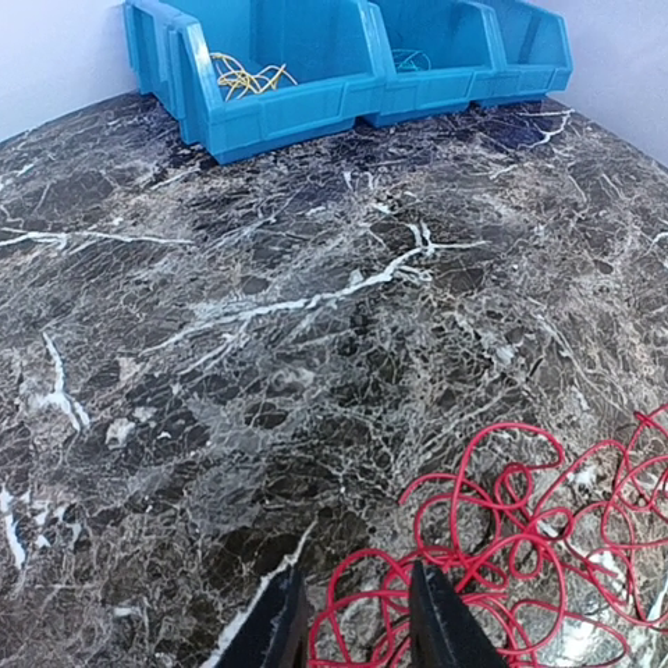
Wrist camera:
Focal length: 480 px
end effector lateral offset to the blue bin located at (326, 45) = left by 2.3 cm
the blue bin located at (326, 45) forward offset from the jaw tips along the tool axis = 37.4 cm
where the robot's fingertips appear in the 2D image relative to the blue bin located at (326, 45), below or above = below
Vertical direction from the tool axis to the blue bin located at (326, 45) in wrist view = up
